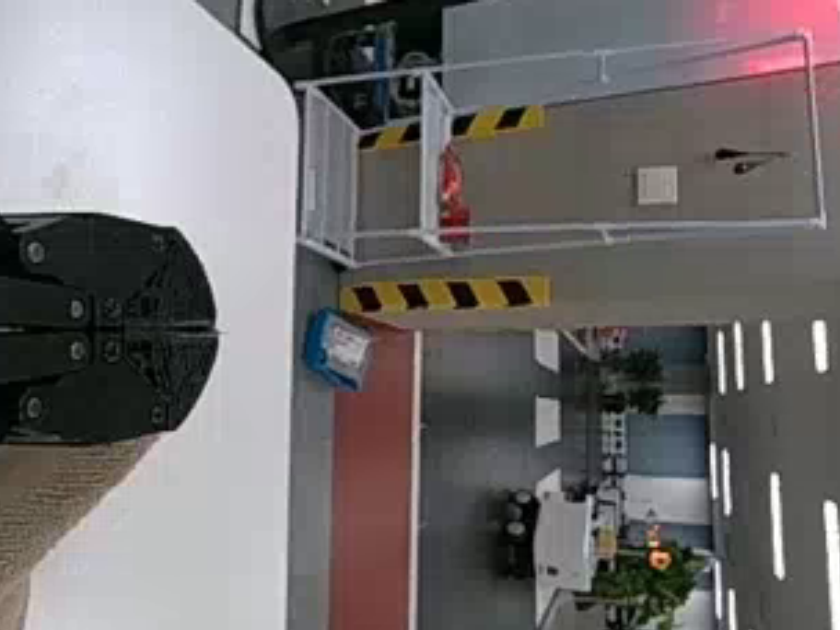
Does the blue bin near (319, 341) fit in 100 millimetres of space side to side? Nope.
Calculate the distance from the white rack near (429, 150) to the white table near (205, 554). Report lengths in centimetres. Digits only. 165.9
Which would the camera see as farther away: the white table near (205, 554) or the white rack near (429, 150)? white rack
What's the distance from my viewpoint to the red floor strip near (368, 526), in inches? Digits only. 98.7
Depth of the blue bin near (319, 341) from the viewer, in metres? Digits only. 2.051
